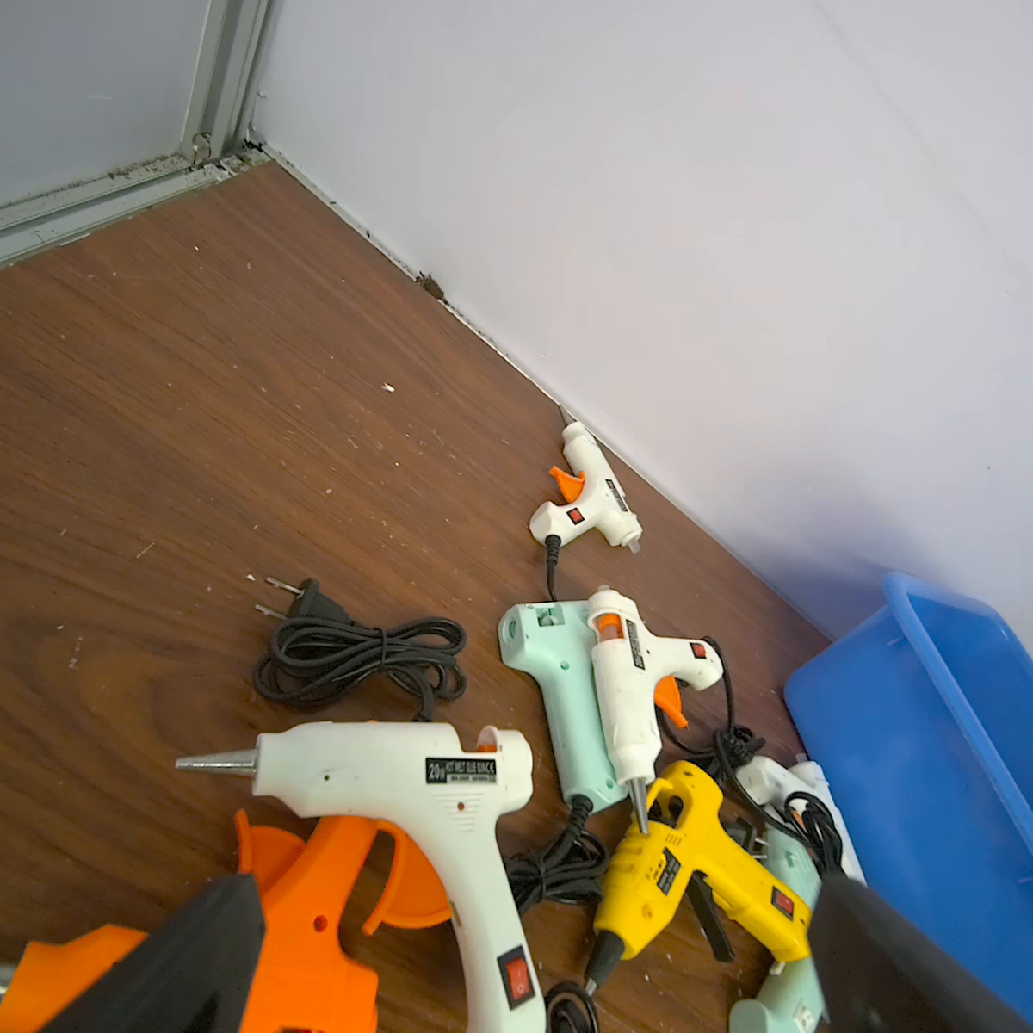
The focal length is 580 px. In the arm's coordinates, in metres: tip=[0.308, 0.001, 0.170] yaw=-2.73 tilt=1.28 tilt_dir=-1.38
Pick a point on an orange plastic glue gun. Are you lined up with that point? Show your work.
Orange plastic glue gun: at (314, 931)
Where the gripper would land if it went straight down: (238, 1005)
Gap right in the picture: about 0.013 m
Gap up in the picture: about 0.018 m
Picture right, in the arm's axes = (cos(yaw), sin(yaw)) = (cos(-2.73), sin(-2.73)) = (-0.916, -0.400)
Picture up, in the arm's axes = (-sin(yaw), cos(yaw)) = (0.400, -0.916)
Move = gap right * picture right + gap up * picture up = 0.013 * (-0.916, -0.400) + 0.018 * (0.400, -0.916) = (-0.005, -0.022) m
Target = tip + move = (0.308, 0.001) + (-0.005, -0.022) = (0.303, -0.021) m
Distance to move = sqrt((-0.005)^2 + (-0.022)^2) = 0.023 m
Lined up (within 0.02 m)? 0.023 >= 0.02, so no
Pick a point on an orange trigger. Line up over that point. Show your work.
Orange trigger: at (414, 886)
Where the gripper would land if it went straight down: (238, 1005)
Gap right in the picture: about 0.042 m
Gap up in the picture: about 0.033 m
Picture right, in the arm's axes = (cos(yaw), sin(yaw)) = (cos(-2.73), sin(-2.73)) = (-0.916, -0.400)
Picture up, in the arm's axes = (-sin(yaw), cos(yaw)) = (0.400, -0.916)
Move = gap right * picture right + gap up * picture up = 0.042 * (-0.916, -0.400) + 0.033 * (0.400, -0.916) = (-0.025, -0.047) m
Target = tip + move = (0.308, 0.001) + (-0.025, -0.047) = (0.283, -0.046) m
Distance to move = sqrt((-0.025)^2 + (-0.047)^2) = 0.053 m
Lined up before the move (within 0.02 m)? 0.053 >= 0.02, so no
